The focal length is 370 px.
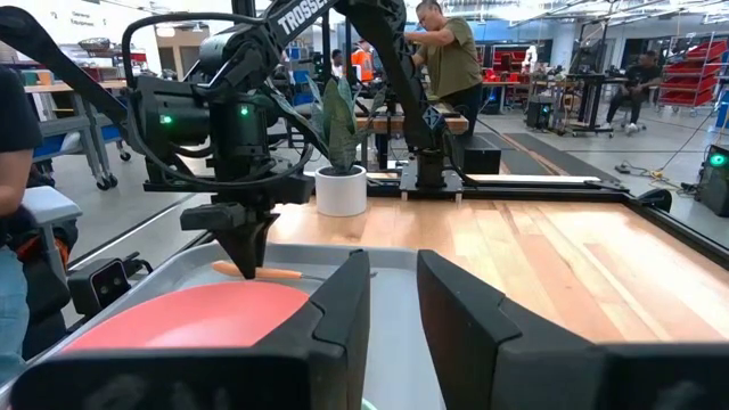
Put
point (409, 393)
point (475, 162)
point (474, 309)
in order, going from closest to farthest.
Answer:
point (474, 309), point (409, 393), point (475, 162)

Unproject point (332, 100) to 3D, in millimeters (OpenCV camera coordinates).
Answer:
(-50, -173, 607)

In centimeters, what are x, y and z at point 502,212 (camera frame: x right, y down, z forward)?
(25.4, 1.0, 67.4)

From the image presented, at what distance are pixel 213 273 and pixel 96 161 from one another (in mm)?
3892

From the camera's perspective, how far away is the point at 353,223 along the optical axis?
2.097 feet

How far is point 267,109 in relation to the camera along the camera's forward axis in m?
0.420

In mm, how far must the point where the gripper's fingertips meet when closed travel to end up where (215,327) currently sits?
322

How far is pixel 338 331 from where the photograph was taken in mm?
61

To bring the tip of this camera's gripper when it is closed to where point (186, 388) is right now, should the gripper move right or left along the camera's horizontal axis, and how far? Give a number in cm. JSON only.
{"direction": "left", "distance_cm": 2.7}

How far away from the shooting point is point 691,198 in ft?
10.974

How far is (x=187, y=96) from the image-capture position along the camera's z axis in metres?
0.361

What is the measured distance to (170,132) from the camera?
1.127 ft

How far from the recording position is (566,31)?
4728 mm

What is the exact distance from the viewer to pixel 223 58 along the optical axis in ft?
1.245

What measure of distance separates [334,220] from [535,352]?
603 millimetres

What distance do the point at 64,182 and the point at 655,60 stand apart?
6953 millimetres

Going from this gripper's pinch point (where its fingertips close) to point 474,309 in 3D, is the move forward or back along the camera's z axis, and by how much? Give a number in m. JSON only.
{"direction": "back", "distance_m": 0.039}

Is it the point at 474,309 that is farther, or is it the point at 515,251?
the point at 515,251

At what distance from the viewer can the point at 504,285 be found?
44.4cm

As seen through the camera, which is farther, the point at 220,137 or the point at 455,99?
the point at 455,99

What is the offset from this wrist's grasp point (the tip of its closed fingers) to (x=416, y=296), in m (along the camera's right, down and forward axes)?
(0.050, 0.084, 0.314)

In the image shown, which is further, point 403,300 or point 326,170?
point 326,170

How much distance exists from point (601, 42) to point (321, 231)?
5.402 meters

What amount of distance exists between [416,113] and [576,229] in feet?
1.080

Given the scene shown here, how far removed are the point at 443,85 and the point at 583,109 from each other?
3.434m

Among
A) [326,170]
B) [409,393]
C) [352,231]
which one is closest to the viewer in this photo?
[409,393]

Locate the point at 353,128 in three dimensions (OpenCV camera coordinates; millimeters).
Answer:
(-16, -136, 642)
